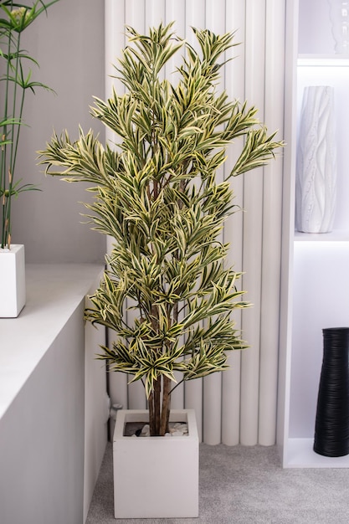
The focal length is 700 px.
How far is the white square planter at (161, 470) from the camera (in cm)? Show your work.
Edges: (146, 409), (146, 518)
Real size ≈ 34.5 cm
Apparent size = 518 - 409 = 109 px
Depth = focal length · real size / apparent size = 700 · 34.5 / 109 = 221.6 cm
